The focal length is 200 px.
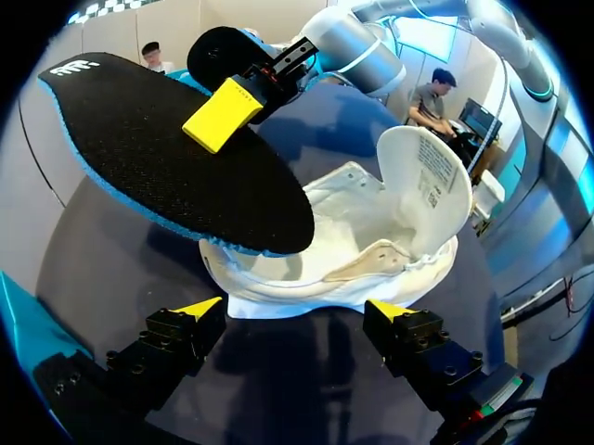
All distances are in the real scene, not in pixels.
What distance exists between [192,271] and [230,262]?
12.4cm

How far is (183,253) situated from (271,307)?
0.131m

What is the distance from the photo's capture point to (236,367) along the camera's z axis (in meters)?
0.148

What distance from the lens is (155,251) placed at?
0.209 m

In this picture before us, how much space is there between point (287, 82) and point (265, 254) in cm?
13.8

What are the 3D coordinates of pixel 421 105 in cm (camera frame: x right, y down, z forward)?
(116.7, -112.7, 126.9)

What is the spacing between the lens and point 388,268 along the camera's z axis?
11.6 centimetres

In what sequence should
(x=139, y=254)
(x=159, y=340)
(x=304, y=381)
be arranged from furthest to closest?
(x=139, y=254) → (x=304, y=381) → (x=159, y=340)

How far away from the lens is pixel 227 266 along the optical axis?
113 millimetres

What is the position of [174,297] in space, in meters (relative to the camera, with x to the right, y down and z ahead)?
(-0.135, 0.079, 0.181)

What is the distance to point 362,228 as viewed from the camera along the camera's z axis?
198 mm

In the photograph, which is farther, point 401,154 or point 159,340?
point 401,154

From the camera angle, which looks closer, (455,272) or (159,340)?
(159,340)

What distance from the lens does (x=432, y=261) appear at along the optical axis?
0.165m

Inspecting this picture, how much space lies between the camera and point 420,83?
118.7cm

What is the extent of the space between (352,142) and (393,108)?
187.5 cm

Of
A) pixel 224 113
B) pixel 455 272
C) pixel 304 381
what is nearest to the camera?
pixel 224 113

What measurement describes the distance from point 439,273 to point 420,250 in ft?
0.263

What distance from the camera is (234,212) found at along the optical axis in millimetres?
73

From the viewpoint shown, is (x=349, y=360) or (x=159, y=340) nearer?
(x=159, y=340)

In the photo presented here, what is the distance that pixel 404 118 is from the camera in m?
1.543

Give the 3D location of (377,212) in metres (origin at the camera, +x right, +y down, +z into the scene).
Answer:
(0.077, -0.014, 0.174)

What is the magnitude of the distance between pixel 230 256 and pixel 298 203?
51 mm
